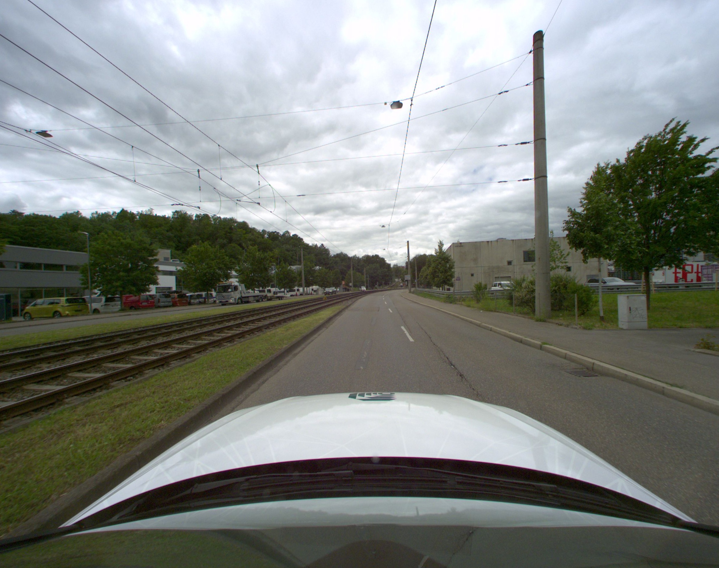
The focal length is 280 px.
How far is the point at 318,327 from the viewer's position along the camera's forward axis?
1000 centimetres

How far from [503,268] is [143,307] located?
148 ft

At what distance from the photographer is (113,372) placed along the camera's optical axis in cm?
499

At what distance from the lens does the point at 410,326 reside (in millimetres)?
10764

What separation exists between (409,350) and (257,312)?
52.3 ft

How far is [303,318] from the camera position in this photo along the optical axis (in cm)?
1320

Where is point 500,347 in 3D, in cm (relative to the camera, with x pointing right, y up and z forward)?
(362, -158, 708)

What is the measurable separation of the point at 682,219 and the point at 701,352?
394 inches

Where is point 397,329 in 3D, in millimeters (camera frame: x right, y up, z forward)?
(1384, -1608, 10164)

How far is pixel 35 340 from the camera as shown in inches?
362

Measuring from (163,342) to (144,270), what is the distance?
24.8 m

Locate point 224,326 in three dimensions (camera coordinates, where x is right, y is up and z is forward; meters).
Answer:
(-5.84, -1.82, 12.45)

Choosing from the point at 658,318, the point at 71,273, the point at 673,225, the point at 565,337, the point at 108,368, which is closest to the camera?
the point at 108,368

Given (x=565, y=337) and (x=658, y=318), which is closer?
(x=565, y=337)

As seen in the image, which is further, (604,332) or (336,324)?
(336,324)

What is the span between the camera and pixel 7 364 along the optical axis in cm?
699

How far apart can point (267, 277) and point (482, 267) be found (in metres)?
34.6

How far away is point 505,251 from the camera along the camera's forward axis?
3994 cm

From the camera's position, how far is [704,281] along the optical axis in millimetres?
23418

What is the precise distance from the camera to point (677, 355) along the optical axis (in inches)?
204

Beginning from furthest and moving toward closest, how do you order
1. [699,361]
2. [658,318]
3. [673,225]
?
[673,225]
[658,318]
[699,361]

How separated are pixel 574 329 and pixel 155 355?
11.9 m
